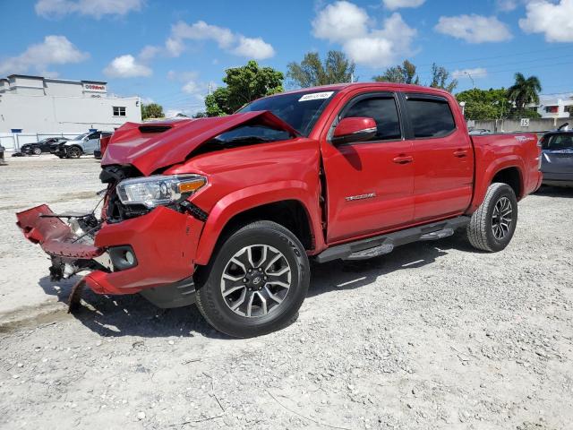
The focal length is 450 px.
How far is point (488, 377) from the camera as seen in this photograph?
2.83 metres

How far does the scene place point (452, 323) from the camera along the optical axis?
3578 millimetres

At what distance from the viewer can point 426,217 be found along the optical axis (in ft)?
15.3

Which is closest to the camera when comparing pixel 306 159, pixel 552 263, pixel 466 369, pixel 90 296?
pixel 466 369

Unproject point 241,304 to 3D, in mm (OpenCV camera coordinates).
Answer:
(-325, 640, 3254)

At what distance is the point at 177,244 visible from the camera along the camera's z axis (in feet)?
9.43

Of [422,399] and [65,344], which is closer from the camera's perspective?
[422,399]

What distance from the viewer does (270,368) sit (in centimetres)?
296

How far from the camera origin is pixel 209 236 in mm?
2947

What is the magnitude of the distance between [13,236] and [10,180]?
9.27 m

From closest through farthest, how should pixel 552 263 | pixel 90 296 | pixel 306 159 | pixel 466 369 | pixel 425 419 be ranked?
1. pixel 425 419
2. pixel 466 369
3. pixel 306 159
4. pixel 90 296
5. pixel 552 263

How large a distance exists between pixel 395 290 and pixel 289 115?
193cm

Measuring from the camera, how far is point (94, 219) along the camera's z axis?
4191 millimetres

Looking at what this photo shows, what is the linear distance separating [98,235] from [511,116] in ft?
247

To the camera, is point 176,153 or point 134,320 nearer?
point 176,153

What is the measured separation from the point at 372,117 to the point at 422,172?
0.75 meters

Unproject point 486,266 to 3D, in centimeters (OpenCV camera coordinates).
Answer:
(223, 57, 504)

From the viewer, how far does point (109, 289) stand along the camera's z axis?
116 inches

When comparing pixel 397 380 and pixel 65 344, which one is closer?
pixel 397 380

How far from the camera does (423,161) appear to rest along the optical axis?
444 cm

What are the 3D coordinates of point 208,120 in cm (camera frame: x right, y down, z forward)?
(-61, -74, 354)

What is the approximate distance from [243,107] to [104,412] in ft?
11.3

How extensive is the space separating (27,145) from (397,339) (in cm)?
3858
